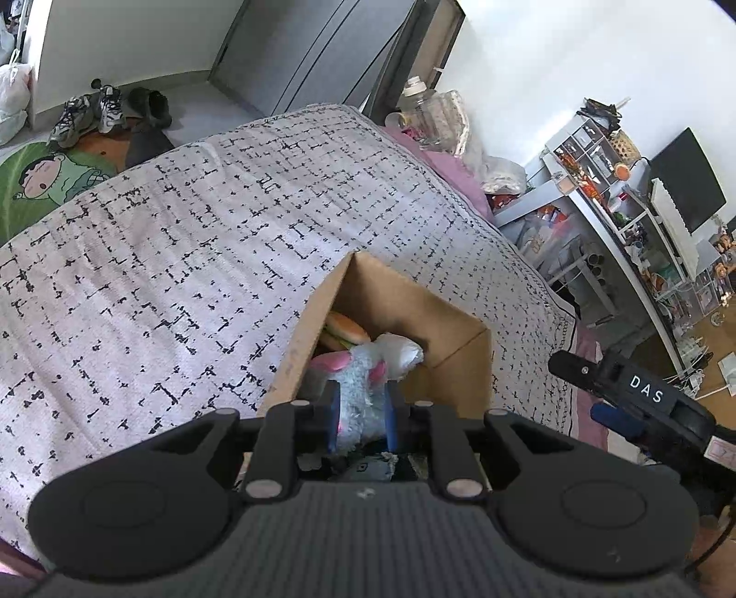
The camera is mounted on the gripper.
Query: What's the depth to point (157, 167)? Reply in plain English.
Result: Roughly 0.313 m.
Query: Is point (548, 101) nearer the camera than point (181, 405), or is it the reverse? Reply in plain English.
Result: Point (181, 405) sits closer.
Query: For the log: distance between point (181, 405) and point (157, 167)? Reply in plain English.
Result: Around 0.264 m, point to point.
